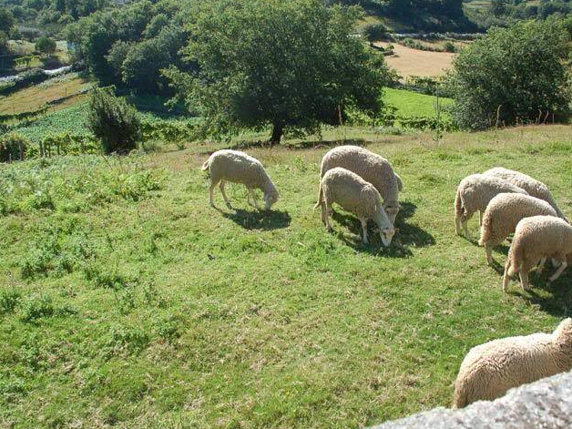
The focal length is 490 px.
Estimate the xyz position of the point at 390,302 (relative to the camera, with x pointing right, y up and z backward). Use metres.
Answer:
(1.94, -1.64, -9.03)

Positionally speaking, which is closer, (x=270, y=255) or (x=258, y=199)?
(x=270, y=255)

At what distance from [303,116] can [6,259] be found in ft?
62.1

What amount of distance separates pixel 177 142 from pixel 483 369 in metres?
33.6

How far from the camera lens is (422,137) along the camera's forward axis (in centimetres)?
2403

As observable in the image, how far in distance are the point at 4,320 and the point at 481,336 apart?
8.28m

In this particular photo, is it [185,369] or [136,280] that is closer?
[185,369]

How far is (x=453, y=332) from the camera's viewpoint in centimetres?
824

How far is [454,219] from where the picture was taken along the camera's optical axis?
494 inches

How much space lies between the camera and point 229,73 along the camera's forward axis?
28.3 meters

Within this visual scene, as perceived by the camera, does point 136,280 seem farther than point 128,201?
No

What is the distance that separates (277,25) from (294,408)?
79.0ft

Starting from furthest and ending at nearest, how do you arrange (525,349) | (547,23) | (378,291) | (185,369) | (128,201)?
(547,23), (128,201), (378,291), (185,369), (525,349)

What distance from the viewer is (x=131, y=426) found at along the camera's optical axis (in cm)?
679

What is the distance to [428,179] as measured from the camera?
15173 mm

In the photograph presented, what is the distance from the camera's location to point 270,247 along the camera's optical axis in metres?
11.2

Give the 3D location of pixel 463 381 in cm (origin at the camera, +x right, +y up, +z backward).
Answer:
(224, -211, -611)

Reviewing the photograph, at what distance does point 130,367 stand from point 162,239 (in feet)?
15.2

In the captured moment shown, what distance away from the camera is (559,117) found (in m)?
30.1

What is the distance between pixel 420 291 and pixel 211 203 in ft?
21.6

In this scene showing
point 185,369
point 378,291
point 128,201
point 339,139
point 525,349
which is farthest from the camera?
point 339,139

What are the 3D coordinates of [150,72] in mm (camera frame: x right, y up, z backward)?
(-21530, 22717, -79414)

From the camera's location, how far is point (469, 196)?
1119cm
